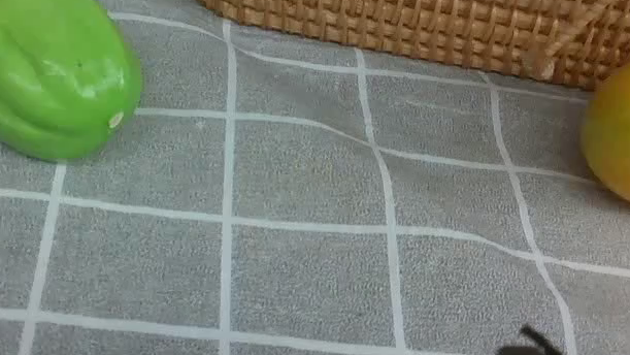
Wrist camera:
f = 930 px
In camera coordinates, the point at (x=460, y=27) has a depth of 12.6 in.
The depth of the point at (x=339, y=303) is 10.2 in.
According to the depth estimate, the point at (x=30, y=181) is 10.2 in from the camera.
